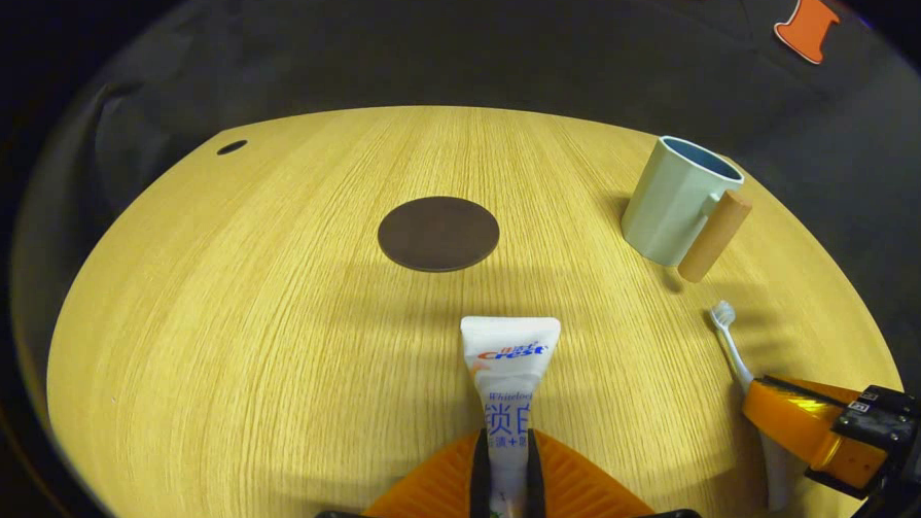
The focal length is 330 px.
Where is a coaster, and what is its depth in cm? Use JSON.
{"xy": [438, 234], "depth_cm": 23.5}
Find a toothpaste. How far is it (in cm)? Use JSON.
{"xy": [506, 382], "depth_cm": 14.0}
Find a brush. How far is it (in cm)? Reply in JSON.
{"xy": [738, 356], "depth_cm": 19.4}
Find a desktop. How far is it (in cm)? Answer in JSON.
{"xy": [259, 331], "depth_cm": 16.5}
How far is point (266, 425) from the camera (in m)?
0.128
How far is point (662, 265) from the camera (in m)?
0.252
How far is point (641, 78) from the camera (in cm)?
42.8
